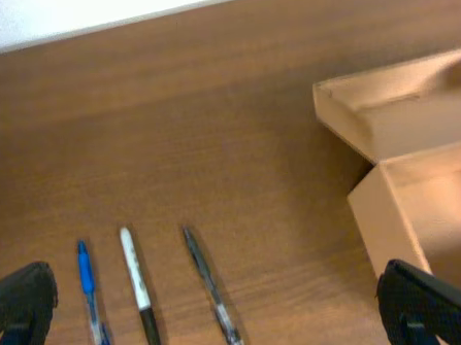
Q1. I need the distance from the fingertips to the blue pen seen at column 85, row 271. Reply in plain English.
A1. Around 12.1 inches to the blue pen seen at column 85, row 271.

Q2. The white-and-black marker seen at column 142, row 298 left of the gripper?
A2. Yes.

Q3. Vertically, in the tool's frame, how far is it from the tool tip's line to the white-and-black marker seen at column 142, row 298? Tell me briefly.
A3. Offset is 7.9 inches down.

